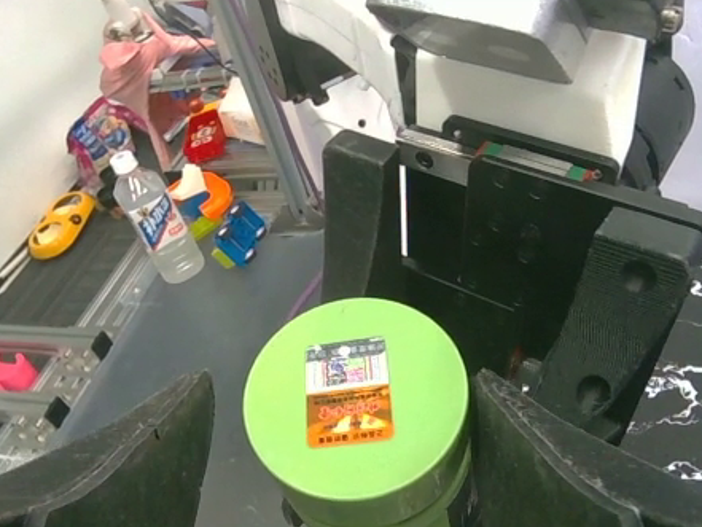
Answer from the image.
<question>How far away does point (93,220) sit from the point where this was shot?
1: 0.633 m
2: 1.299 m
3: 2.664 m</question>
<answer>3</answer>
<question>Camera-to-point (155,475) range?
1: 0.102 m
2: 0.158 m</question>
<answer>1</answer>
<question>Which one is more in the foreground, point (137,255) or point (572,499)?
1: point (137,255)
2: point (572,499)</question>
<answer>2</answer>
